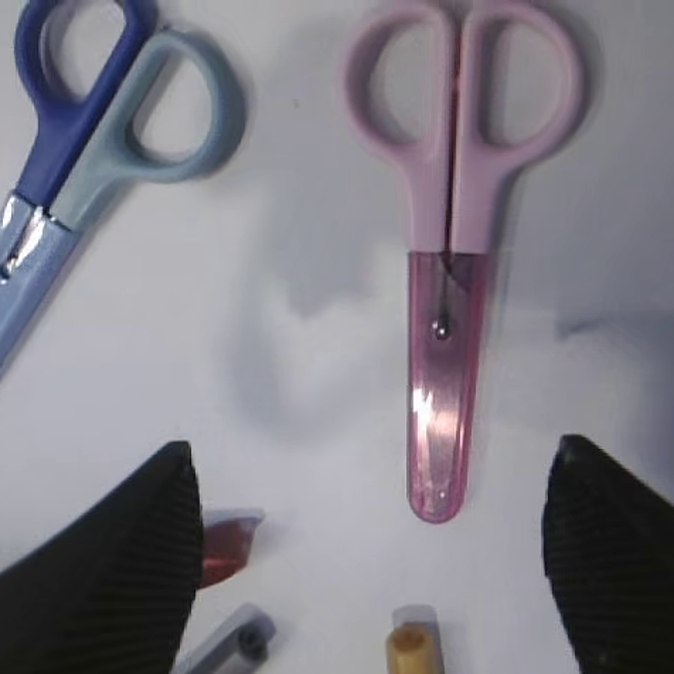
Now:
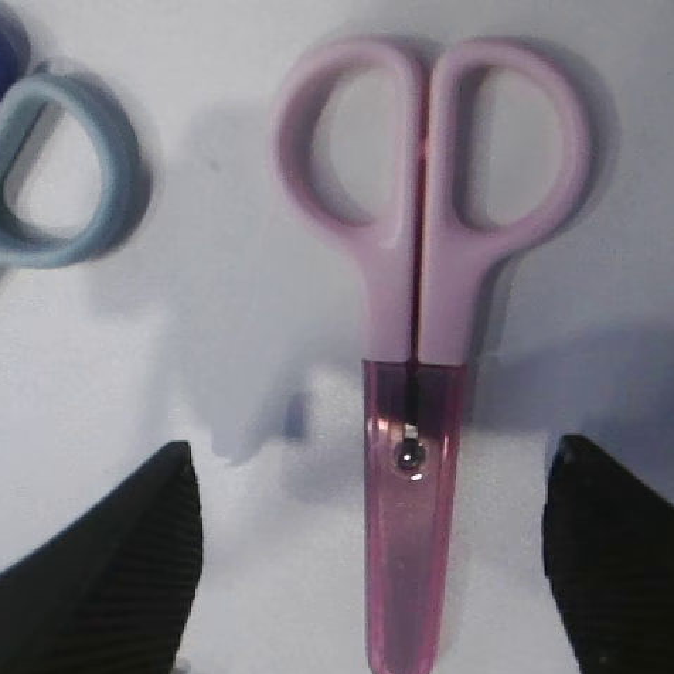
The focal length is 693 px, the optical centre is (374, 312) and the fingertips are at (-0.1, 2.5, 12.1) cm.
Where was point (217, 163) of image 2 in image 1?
[298, 100]
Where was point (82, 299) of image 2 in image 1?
[191, 208]
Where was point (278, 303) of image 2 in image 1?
[342, 208]
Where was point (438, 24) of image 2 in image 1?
out of view
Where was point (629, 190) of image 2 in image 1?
[613, 116]
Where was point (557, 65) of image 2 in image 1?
[557, 18]
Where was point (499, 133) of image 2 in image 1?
[513, 72]
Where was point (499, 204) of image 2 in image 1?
[512, 127]
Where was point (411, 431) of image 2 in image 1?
[445, 308]
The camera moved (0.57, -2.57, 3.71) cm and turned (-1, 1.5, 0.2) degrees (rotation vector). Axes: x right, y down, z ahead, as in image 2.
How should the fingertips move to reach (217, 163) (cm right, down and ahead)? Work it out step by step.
Match in image 1: (298, 100)
Lens distortion: small
Corrected for the turn = (298, 100) rotated by (1, -1.5, -0.2) degrees = (278, 86)
Shift in y = 86 − 163 = -77 px
Pixels from centre = 86 − 312 = -226 px
Depth = (focal length × move down − pixels from centre × move ahead) ÷ shift = (693 × (-2.57) − (-226) × 3.71) ÷ (-77) = (-1781.01 − (-838.46)) ÷ (-77) = -942.55 ÷ (-77) = 12.2 cm
Right of the camera = (x − centre x) × depth ÷ focal length = (217 − 374) × 12.2 ÷ 693 = -2.8 cm
Down from the camera = (y − centre y) × depth ÷ focal length = (163 − 312) × 12.2 ÷ 693 = -2.6 cm
Offset = (right, down, depth) − fingertips = (-2.8, -2.6, 12.2) − (-0.1, 2.5, 12.1) = (-2.7, -5.1, 0.1) cm
Between the fingers? no
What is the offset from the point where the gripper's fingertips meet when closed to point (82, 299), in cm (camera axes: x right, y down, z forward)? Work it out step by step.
Match in image 1: (191, 208)
Lens distortion: small
Corrected for the turn = (191, 208) rotated by (1, -1.5, -0.2) degrees = (171, 195)
Shift in y = 195 − 299 = -104 px
Pixels from centre = 195 − 312 = -117 px
Depth = (focal length × move down − pixels from centre × move ahead) ÷ shift = (693 × (-2.57) − (-117) × 3.71) ÷ (-104) = (-1781.01 − (-434.07)) ÷ (-104) = -1346.94 ÷ (-104) = 13.0 cm
Right of the camera = (x − centre x) × depth ÷ focal length = (82 − 374) × 13.0 ÷ 693 = -5.5 cm
Down from the camera = (y − centre y) × depth ÷ focal length = (299 − 312) × 13.0 ÷ 693 = -0.2 cm
Offset = (right, down, depth) − fingertips = (-5.5, -0.2, 13.0) − (-0.1, 2.5, 12.1) = (-5.4, -2.7, 0.9) cm
Between the fingers? no
